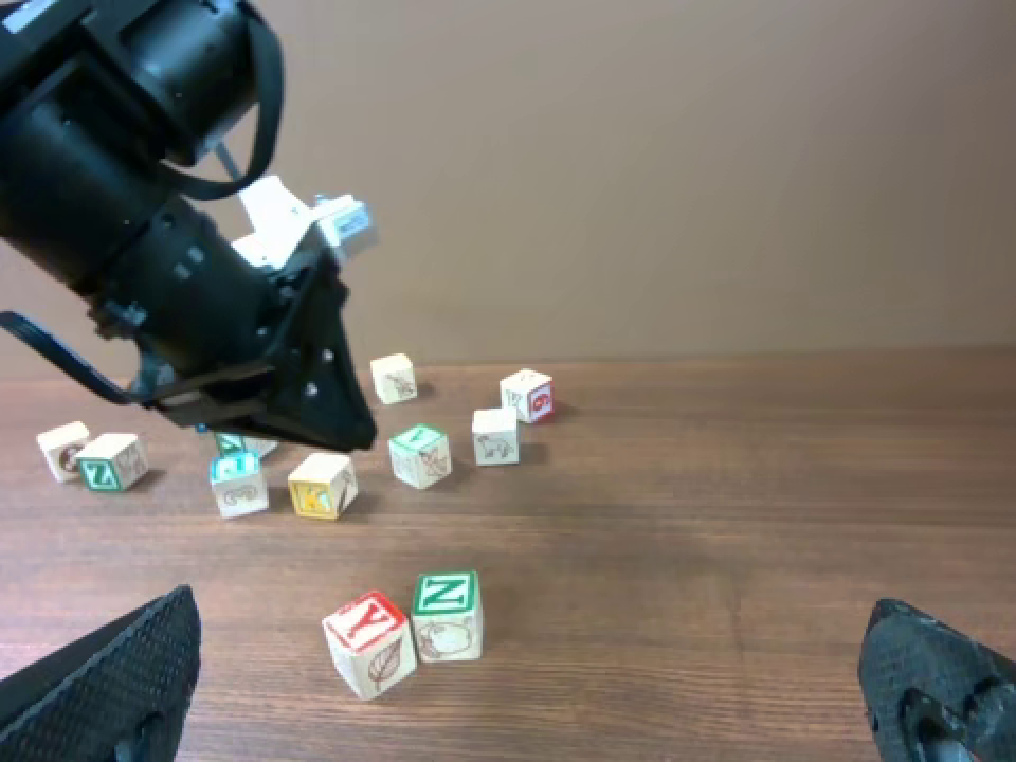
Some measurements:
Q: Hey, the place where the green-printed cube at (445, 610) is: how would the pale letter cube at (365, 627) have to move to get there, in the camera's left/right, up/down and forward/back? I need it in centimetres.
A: Right: 3.6 cm, up: 0.6 cm and forward: 0.7 cm.
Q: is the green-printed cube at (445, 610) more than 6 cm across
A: No.
